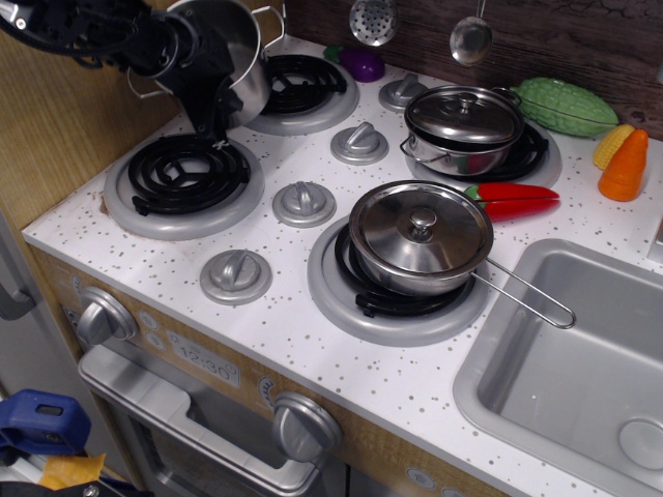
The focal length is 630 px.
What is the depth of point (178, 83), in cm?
43.9
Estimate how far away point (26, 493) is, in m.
0.256
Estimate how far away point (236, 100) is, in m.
0.497
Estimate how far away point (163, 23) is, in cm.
41.4
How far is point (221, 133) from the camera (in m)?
0.463
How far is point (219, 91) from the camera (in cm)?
46.6
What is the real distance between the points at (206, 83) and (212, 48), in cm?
3.5
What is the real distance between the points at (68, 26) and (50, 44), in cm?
1.8
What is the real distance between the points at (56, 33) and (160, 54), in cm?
11.0
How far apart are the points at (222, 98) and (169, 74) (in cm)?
5.3
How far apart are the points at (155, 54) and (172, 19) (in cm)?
2.8
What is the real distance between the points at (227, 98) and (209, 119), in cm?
3.7
